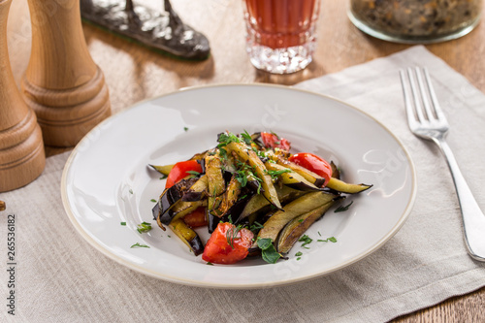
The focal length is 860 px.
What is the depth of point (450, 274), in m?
0.532
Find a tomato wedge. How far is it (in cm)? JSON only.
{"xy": [227, 244], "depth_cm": 51.2}
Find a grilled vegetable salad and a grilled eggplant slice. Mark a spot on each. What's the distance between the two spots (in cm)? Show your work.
Grilled vegetable salad: pixel (247, 196), depth ≈ 53.6 cm
Grilled eggplant slice: pixel (293, 212), depth ≈ 53.8 cm
Difference in the image plane ≈ 3.0 cm
Depth difference = 53.8 − 53.6 = 0.2 cm
Straight-line distance = √(difference in the image plane² + depth difference²) = √(3.0² + 0.2²) = 3.0 cm
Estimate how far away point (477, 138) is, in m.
0.659
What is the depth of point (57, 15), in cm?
60.3
